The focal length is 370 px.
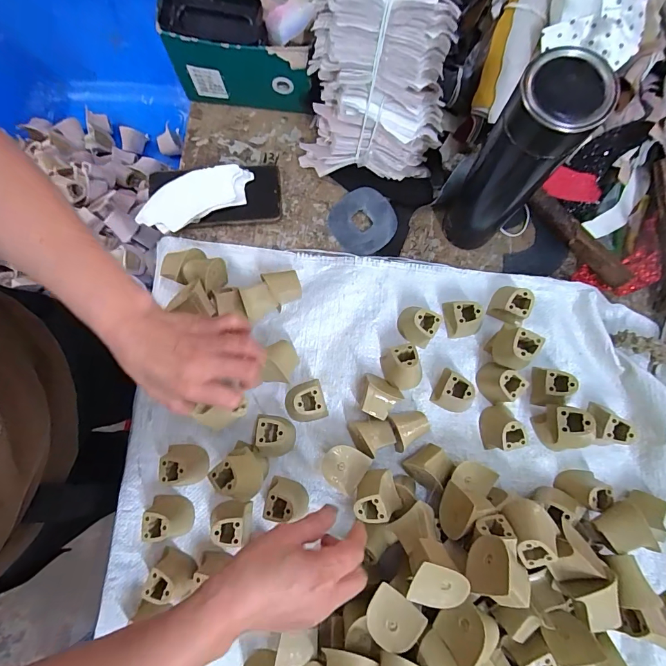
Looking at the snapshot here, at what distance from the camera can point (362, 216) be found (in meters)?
0.48

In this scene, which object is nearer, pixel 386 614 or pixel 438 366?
pixel 386 614

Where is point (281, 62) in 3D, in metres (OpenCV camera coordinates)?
(-0.058, -0.303, 0.419)

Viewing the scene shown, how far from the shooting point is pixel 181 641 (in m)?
0.24

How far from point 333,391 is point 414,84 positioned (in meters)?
0.34

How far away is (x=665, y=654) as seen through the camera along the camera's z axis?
1.230ft

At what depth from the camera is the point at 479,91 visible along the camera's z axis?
0.42 m

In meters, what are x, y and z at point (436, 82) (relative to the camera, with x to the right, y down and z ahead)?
(0.109, -0.263, 0.392)

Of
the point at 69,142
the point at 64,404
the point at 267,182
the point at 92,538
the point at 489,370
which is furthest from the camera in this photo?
the point at 92,538

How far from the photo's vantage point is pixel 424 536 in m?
0.34

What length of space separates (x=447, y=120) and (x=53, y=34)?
0.77 meters

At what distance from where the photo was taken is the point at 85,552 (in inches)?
40.86

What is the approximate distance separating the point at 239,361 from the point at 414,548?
0.23m

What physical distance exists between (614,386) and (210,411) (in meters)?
0.44

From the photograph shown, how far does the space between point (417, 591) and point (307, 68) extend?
1.705 feet

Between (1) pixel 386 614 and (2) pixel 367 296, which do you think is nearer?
(1) pixel 386 614

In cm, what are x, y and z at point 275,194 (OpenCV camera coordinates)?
(-7.3, -17.6, 47.5)

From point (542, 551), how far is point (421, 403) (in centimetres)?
17.4

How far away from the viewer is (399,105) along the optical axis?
0.40 m

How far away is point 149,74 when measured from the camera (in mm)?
739

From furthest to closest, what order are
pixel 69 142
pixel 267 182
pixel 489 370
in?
pixel 69 142 > pixel 267 182 > pixel 489 370

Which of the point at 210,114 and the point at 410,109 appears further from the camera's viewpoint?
the point at 210,114

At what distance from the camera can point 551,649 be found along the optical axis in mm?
335
